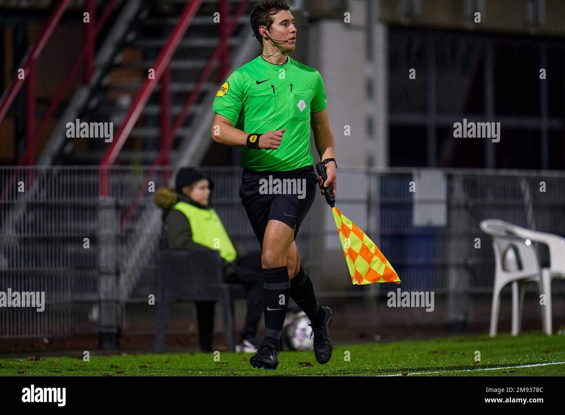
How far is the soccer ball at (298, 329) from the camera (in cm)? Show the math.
Opposite edges: (299, 312), (299, 351)
Real span ~ 35.2 cm
Span in pixels = 351 - 312 = 39 px
Focal length ~ 1120 px
Depth = focal length * real span / span in pixels = 1120 * 35.2 / 39 = 1010.9 cm
